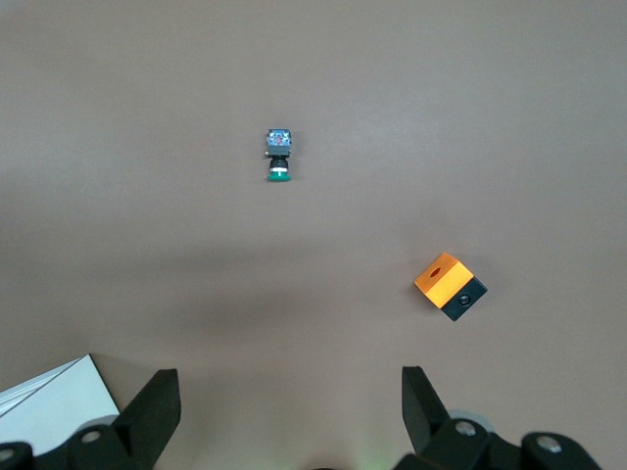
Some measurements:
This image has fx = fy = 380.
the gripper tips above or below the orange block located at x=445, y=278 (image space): below
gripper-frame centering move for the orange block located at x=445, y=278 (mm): right: 207 / down: 49
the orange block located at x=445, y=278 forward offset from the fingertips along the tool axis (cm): 39.4
